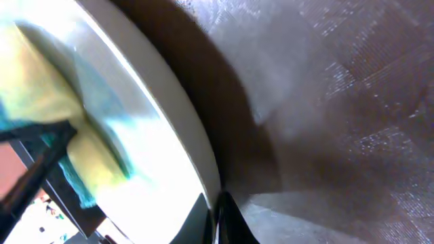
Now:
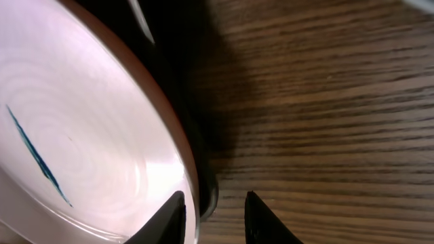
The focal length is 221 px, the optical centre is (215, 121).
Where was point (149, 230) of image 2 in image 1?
on the gripper
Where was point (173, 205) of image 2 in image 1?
on the gripper
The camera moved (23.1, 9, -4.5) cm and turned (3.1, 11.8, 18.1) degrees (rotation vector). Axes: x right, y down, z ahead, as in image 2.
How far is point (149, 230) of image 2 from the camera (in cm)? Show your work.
Match in image 1: it moves with the camera, so can't triangulate
Depth ≈ 6.1 cm
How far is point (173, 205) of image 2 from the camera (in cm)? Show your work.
Match in image 1: it moves with the camera, so can't triangulate
Depth ≈ 7.7 cm
